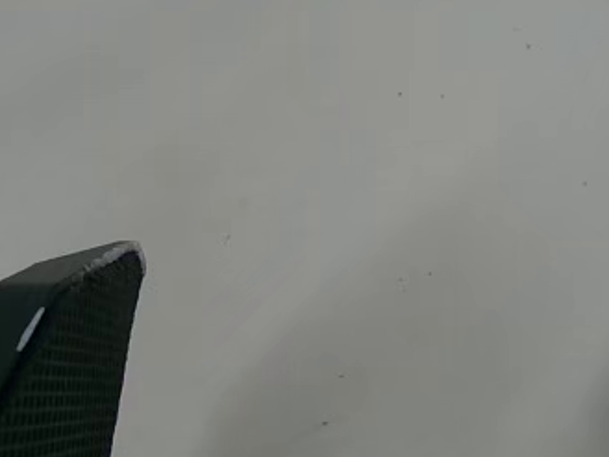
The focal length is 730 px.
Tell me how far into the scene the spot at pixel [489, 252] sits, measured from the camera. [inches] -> 5.9 in
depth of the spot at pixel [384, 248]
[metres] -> 0.153 m
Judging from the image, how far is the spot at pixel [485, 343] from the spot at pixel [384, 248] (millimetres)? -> 28 mm
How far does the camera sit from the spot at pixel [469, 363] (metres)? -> 0.138 m
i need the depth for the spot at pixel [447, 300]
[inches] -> 5.7 in
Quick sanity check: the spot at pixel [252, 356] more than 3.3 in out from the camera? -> yes
